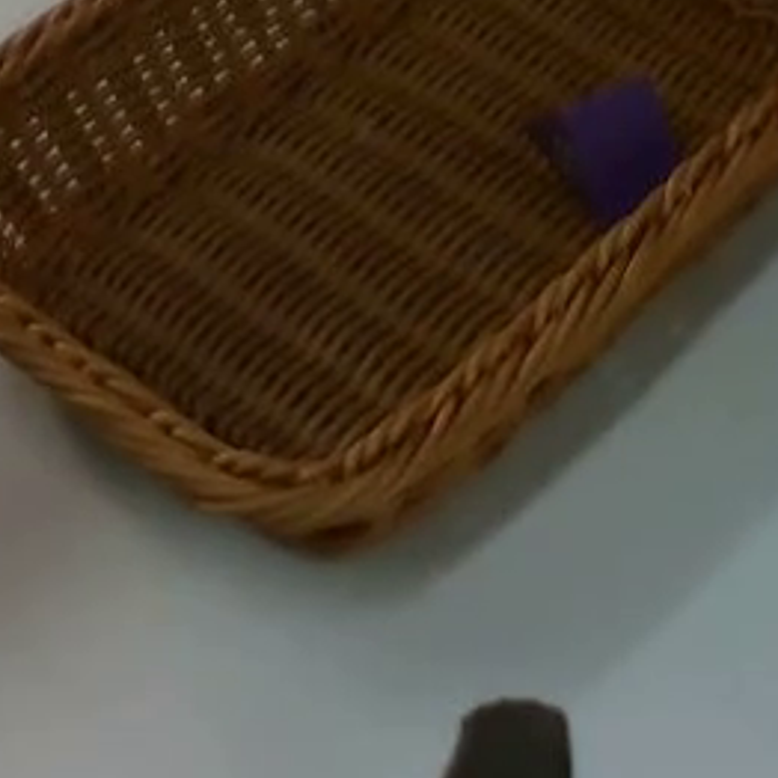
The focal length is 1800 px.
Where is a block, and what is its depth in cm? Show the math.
Pixel: (613, 146)
Endpoints: (564, 178), (669, 121)
Apparent size = sqrt((669 - 564)^2 + (178 - 121)^2) = 119 px
Real size: about 3.4 cm
Distance = focal length * real size / apparent size = 1800 * 3.4 / 119 = 51.4 cm
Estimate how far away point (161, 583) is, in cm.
46.7
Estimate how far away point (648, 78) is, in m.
0.572
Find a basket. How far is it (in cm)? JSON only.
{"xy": [114, 375], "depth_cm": 42.9}
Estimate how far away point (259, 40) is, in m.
0.569
